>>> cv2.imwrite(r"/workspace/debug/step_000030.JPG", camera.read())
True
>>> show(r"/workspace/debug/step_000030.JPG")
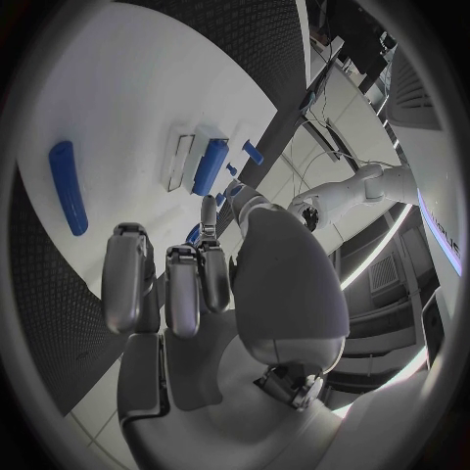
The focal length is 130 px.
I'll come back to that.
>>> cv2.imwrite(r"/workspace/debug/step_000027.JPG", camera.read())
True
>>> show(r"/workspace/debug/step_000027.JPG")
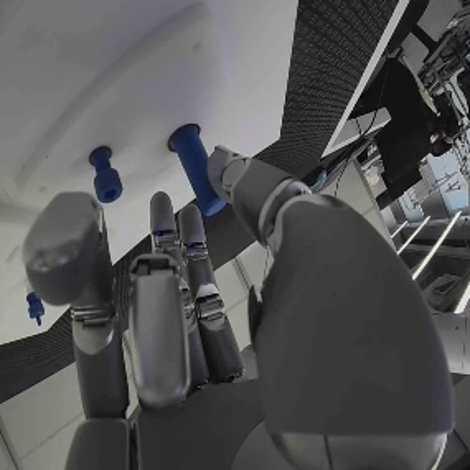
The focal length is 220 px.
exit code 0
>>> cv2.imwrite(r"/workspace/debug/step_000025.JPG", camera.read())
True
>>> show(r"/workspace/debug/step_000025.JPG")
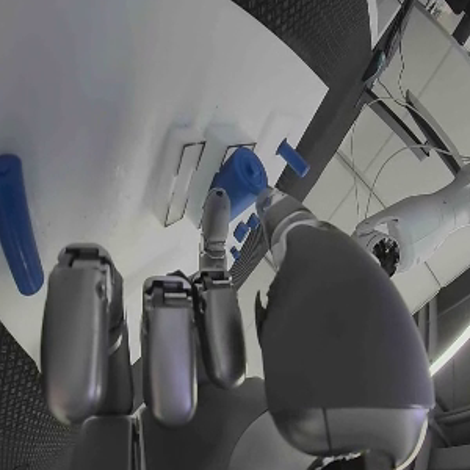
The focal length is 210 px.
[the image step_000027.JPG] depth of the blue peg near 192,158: 118 mm
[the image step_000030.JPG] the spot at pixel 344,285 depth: 1404 mm
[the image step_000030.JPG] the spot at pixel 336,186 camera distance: 319 mm
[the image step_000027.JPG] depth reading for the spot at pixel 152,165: 139 mm
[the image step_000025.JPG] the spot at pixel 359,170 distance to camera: 1288 mm
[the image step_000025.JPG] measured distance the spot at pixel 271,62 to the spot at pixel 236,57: 45 mm
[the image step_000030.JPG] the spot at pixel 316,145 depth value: 1085 mm
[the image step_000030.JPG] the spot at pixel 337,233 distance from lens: 1242 mm
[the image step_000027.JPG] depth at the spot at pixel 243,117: 159 mm
